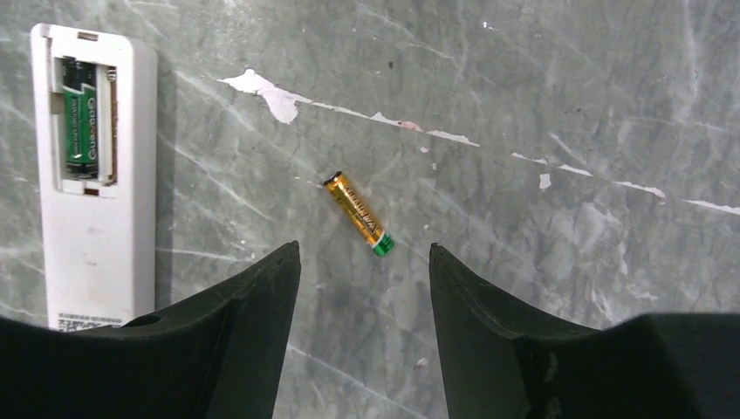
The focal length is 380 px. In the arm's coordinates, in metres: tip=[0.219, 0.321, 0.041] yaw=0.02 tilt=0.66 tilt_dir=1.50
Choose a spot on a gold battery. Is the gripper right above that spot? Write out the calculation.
Gold battery: at (343, 191)
Spot straight below the gripper: (361, 238)
Offset right in the picture: about -0.008 m
Offset up in the picture: about 0.021 m
Picture right, in the arm's axes = (cos(yaw), sin(yaw)) = (cos(0.02), sin(0.02)) = (1.000, 0.020)
Picture up, in the arm's axes = (-sin(yaw), cos(yaw)) = (-0.020, 1.000)
Move = offset right * picture right + offset up * picture up = -0.008 * (1.000, 0.020) + 0.021 * (-0.020, 1.000) = (-0.008, 0.021) m
Goal = tip + move = (0.219, 0.321) + (-0.008, 0.021) = (0.211, 0.342) m
Length of the move = sqrt((-0.008)^2 + 0.021^2) = 0.022 m
Lined up (within 0.02 m)? 0.022 >= 0.02, so no
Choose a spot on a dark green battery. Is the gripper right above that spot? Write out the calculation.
Dark green battery: at (78, 72)
Spot straight below the gripper: (361, 238)
Offset right in the picture: about -0.105 m
Offset up in the picture: about 0.070 m
Picture right, in the arm's axes = (cos(yaw), sin(yaw)) = (cos(0.02), sin(0.02)) = (1.000, 0.020)
Picture up, in the arm's axes = (-sin(yaw), cos(yaw)) = (-0.020, 1.000)
Move = offset right * picture right + offset up * picture up = -0.105 * (1.000, 0.020) + 0.070 * (-0.020, 1.000) = (-0.106, 0.068) m
Goal = tip + move = (0.219, 0.321) + (-0.106, 0.068) = (0.113, 0.389) m
Length of the move = sqrt((-0.106)^2 + 0.068^2) = 0.126 m
Lined up (within 0.02 m)? 0.126 >= 0.02, so no
